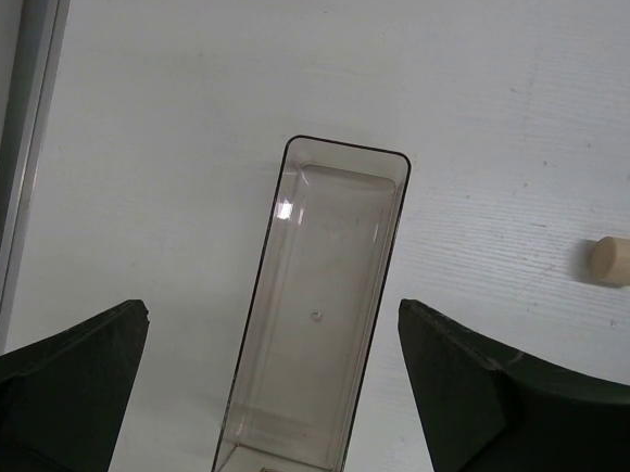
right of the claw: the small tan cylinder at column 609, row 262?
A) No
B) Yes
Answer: B)
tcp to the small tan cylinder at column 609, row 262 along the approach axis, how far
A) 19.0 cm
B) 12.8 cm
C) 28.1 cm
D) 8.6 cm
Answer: D)
